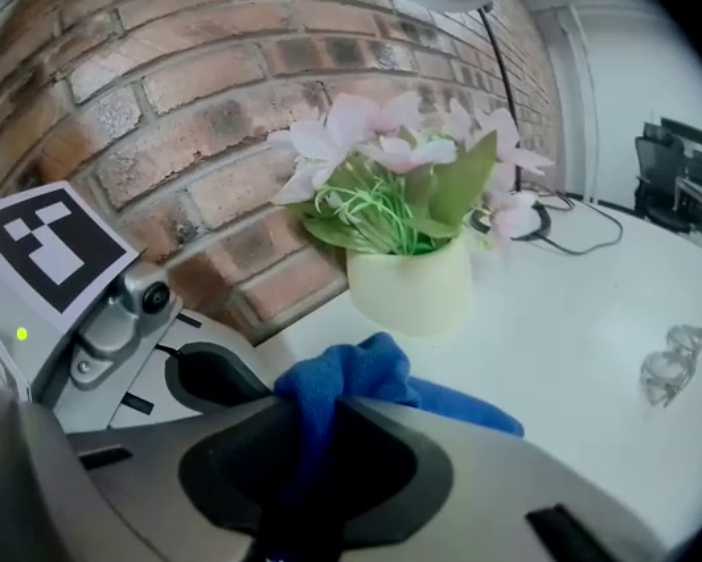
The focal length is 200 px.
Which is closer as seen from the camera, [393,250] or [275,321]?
[393,250]

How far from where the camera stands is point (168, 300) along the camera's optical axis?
0.078 meters

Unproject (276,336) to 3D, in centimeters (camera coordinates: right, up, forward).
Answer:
(-8.9, -6.7, 22.3)

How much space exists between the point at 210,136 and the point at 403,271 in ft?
0.674

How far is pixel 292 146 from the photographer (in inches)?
4.90

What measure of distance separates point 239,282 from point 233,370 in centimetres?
11.4

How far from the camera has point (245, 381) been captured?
98mm

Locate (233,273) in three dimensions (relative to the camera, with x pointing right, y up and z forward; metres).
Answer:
(-0.120, 0.009, 0.182)

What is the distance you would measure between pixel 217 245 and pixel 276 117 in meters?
0.141

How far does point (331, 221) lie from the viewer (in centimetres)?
17.2

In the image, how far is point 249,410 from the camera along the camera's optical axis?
68 mm

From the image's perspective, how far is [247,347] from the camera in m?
0.120

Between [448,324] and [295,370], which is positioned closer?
[295,370]

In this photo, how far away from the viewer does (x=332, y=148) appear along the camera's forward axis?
0.113 metres

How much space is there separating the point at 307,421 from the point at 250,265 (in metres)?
0.161

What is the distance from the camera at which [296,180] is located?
0.122 meters

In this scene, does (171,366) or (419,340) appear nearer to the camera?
(171,366)

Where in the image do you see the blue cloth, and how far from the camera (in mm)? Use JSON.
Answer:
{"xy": [357, 372], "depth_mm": 107}
